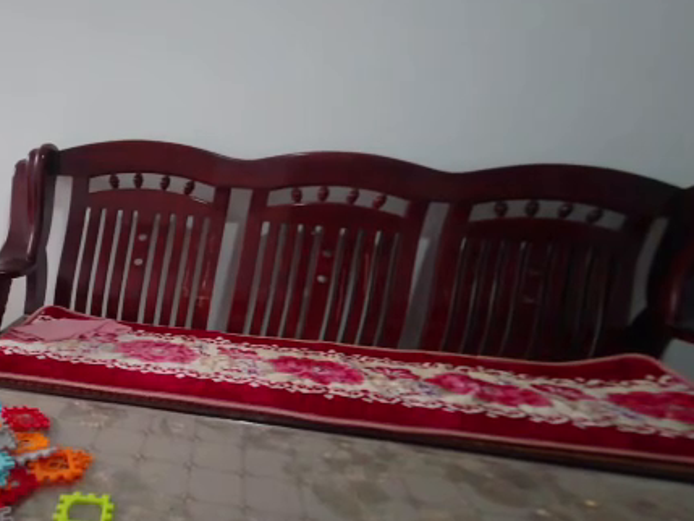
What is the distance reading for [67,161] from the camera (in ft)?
4.25

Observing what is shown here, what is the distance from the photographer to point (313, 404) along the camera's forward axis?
96.2 cm

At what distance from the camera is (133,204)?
133.1 cm

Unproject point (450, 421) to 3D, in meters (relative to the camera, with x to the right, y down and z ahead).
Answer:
(0.171, 0.384, 1.033)

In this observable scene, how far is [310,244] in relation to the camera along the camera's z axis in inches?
57.36

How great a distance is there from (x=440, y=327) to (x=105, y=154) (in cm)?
110.6

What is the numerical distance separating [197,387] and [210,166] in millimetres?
809

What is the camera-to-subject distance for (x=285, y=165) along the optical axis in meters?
1.42

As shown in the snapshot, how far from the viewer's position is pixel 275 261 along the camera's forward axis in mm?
1435

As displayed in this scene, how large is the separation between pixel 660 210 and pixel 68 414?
1555mm

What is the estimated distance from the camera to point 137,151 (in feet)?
4.38

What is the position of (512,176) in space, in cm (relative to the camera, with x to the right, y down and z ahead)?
(36.7, -26.8, 156.3)

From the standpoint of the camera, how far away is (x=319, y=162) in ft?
4.74

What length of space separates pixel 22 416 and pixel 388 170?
1.22m

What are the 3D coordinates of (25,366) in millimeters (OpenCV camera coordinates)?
(-590, 271, 836)

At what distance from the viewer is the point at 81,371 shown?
862 mm
